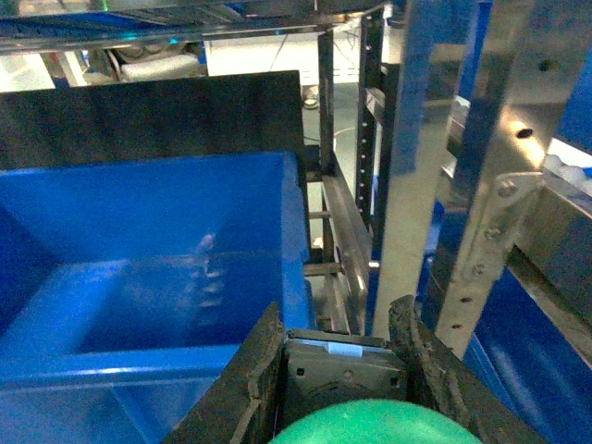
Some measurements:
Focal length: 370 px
So how far away from us is point column 403, row 105 in this picture?
A) 14.0cm
B) 24.6cm
C) 43.4cm
D) 7.9cm
Answer: B
Please tell me the depth of point column 90, row 166 as seen from the camera.
A) 52.5cm
B) 30.8cm
C) 152.5cm
D) 89.5cm
Answer: A
How far does the camera sit from point column 409, row 377?
A) 8.0cm
B) 11.5cm
Answer: A
Farther one, point column 218, row 107 or point column 448, row 244?
A) point column 448, row 244
B) point column 218, row 107
Answer: B
Is the gap between the camera and point column 131, row 109 smaller than 30cm?
A) No
B) Yes
Answer: A
distance camera point column 381, row 286
A) 49.1cm
B) 17.8cm
C) 35.0cm
D) 25.0cm
Answer: C
